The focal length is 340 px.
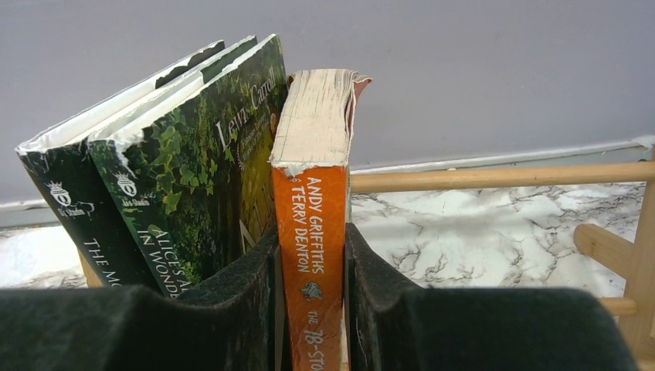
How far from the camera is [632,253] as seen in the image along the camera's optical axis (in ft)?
0.910

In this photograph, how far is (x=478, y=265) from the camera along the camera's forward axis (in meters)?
0.346

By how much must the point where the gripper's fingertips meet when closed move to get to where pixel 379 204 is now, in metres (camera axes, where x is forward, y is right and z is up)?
(0.241, 0.064, -0.001)

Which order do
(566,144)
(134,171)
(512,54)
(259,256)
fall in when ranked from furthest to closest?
(566,144), (512,54), (259,256), (134,171)

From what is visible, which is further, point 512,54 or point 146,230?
point 512,54

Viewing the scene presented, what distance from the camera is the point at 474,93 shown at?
333 mm

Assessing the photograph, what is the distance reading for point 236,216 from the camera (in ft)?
0.418

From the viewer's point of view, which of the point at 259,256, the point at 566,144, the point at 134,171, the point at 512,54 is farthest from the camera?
the point at 566,144

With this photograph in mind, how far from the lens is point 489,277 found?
33.9 cm

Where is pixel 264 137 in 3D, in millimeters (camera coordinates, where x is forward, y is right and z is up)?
(166, -32, 25)

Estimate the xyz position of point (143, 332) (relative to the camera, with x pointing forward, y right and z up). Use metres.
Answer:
(0.036, -0.020, -0.016)

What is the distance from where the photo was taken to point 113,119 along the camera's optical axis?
8.7 centimetres

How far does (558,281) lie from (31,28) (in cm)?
50.2

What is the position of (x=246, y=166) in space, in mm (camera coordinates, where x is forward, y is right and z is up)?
(141, -35, 9)

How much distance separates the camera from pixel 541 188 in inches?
15.24

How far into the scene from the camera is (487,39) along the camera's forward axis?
279 millimetres

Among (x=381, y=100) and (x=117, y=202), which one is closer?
(x=117, y=202)

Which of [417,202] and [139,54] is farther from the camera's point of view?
[417,202]

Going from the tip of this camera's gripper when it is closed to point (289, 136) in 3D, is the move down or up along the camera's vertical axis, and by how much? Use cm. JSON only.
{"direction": "up", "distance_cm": 3.6}

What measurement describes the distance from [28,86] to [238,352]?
344 millimetres

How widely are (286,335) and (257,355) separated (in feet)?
0.178

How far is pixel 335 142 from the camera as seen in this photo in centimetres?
11.2

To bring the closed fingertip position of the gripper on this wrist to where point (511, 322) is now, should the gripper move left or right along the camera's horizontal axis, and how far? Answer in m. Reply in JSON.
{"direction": "right", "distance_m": 0.024}

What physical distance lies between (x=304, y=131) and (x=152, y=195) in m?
0.056

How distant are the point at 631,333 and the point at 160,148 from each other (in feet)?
1.244

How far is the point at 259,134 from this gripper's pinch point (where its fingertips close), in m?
0.052

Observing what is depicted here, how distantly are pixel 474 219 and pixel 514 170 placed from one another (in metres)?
0.129
